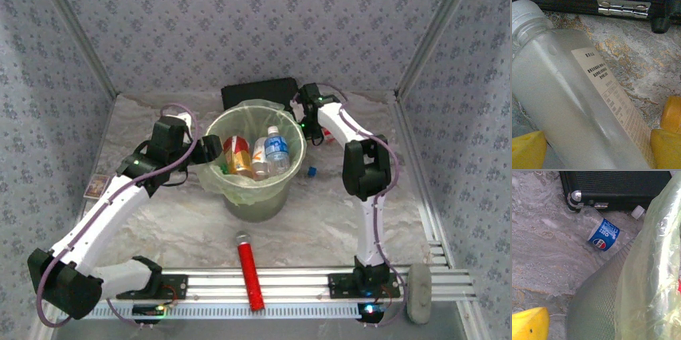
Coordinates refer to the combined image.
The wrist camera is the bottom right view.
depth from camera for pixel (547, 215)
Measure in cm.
About 36.1cm
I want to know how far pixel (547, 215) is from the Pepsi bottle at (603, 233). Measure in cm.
About 12.3cm
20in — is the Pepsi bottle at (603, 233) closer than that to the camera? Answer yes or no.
Yes
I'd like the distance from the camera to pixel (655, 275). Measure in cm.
About 6.8cm
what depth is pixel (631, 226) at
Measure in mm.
About 432mm
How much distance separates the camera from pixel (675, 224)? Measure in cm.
About 7.4cm
